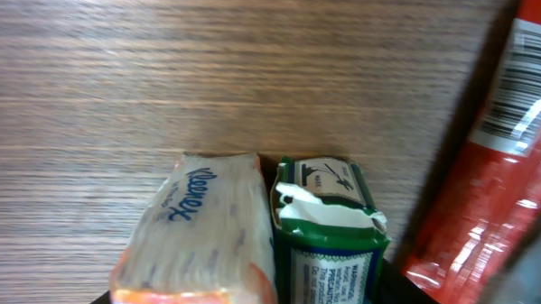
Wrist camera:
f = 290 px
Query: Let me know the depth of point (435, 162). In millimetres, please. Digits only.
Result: 94
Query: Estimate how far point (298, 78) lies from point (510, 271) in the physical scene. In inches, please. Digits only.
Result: 4.1
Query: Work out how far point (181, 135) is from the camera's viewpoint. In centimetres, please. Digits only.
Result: 8.9
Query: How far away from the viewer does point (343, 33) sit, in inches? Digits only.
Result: 3.1
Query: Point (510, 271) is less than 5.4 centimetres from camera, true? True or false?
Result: false
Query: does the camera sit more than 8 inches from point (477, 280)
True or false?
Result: false
